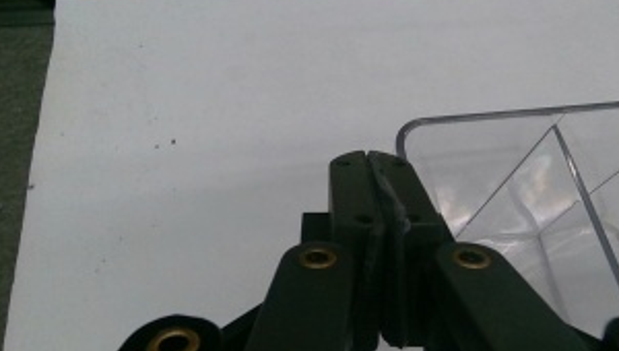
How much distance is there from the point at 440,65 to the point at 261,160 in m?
0.112

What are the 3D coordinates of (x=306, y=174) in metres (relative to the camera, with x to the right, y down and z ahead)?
(-0.001, 0.000, 0.213)

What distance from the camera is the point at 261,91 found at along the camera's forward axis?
0.236 meters

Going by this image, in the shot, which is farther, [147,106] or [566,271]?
[147,106]

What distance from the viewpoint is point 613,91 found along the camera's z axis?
236 millimetres

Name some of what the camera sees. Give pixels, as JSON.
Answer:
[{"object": "clear plastic organizer tray", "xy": [609, 195]}]

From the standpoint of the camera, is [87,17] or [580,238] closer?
[580,238]

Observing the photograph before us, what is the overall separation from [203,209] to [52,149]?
0.080 metres

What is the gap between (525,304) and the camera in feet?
0.204

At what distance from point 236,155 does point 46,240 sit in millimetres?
89

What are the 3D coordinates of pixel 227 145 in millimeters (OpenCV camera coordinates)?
(-39, -14, 220)

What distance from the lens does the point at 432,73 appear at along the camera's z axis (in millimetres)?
241

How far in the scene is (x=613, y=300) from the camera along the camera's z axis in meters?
0.188

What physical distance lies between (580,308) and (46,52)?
3.871ft

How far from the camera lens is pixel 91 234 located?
20.0 cm

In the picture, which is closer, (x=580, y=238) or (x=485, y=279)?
(x=485, y=279)

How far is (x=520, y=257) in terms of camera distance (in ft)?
0.650

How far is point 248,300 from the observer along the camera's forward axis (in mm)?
186
